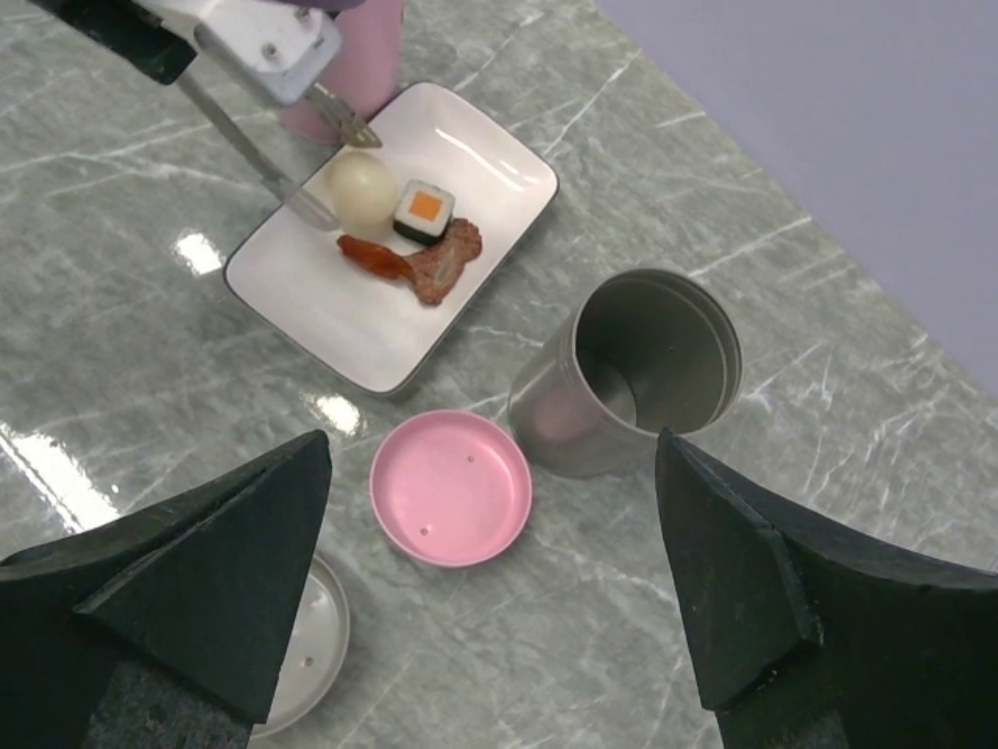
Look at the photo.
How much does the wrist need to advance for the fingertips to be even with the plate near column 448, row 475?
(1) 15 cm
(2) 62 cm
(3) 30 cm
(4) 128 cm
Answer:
(1) 15 cm
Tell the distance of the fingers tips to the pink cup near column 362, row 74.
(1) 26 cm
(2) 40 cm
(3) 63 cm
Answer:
(2) 40 cm
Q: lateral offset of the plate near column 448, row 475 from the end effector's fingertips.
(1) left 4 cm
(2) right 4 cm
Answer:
(1) left 4 cm
